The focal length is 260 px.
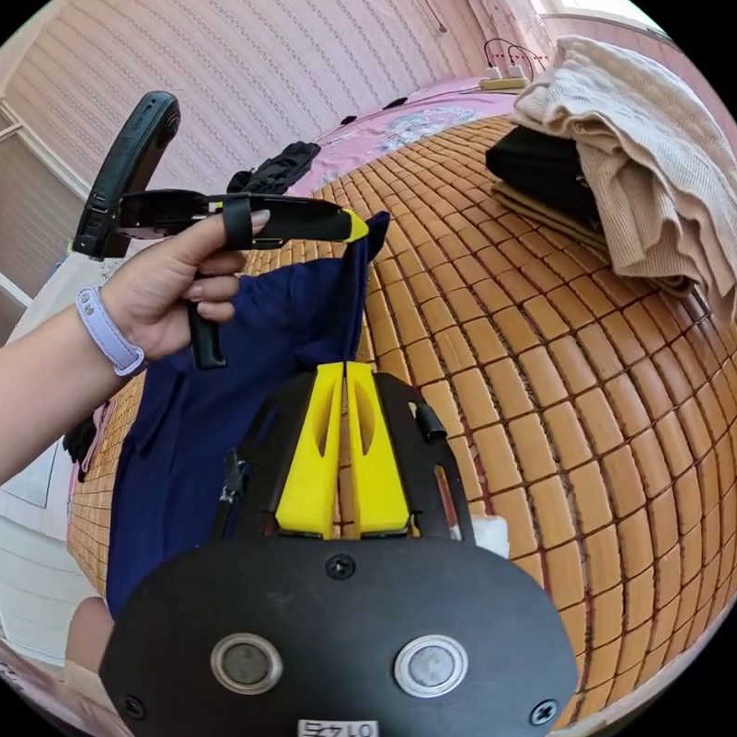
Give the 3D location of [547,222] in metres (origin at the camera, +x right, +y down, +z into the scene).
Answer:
(0.160, -0.124, 0.175)

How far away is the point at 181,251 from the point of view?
0.112 metres

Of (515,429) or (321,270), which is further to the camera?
(321,270)

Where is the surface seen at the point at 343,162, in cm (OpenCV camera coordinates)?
(-4.6, -49.1, 50.2)

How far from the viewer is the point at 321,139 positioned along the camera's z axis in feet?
2.756

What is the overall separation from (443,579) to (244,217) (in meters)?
0.173

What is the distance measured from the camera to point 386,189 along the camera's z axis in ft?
1.068

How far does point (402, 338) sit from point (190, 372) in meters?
0.301

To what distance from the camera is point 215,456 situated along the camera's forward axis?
8.38 inches

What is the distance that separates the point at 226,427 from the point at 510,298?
269 millimetres

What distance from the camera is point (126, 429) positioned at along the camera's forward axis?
358mm

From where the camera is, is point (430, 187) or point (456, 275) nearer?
point (456, 275)

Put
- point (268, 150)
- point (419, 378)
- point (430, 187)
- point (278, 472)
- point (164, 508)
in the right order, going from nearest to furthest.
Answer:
1. point (278, 472)
2. point (419, 378)
3. point (164, 508)
4. point (430, 187)
5. point (268, 150)

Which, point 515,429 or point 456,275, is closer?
point 515,429

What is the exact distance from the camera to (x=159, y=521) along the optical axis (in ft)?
0.659

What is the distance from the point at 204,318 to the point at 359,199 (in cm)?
31.3

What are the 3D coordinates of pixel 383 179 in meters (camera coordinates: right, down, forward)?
(0.031, -0.300, 0.351)

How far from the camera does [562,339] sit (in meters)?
0.137

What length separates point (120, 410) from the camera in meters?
0.418

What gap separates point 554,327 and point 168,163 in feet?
5.727

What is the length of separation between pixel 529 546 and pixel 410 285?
200 mm

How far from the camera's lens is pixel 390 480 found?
6.8 centimetres

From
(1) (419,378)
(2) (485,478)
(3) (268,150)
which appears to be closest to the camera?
(2) (485,478)
